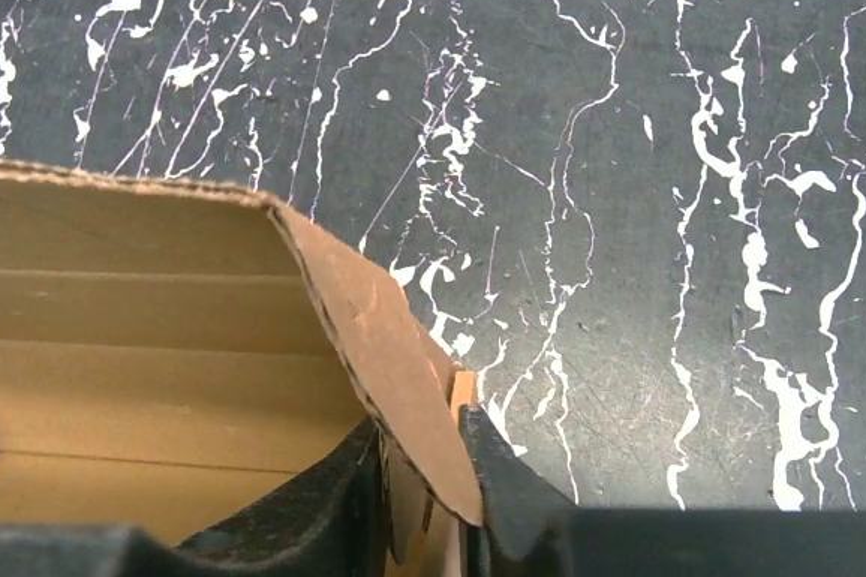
L/R offset to the box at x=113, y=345 from the tips? -> Probably 0.098 m to the left.
How much farther forward along the gripper's axis is the box than the fingertips? -> Looks like 0.048 m.
